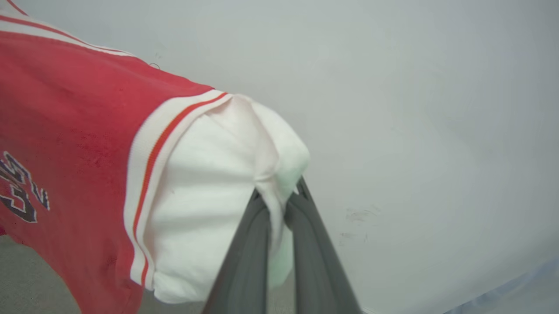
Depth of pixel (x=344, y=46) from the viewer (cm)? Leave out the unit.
47.7
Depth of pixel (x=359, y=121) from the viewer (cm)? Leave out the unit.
54.0
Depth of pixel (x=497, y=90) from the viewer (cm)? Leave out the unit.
45.4
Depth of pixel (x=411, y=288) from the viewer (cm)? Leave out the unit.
76.5
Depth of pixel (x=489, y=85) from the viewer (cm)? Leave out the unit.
45.3
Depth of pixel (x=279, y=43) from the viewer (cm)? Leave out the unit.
49.6
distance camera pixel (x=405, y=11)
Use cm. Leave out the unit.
42.8
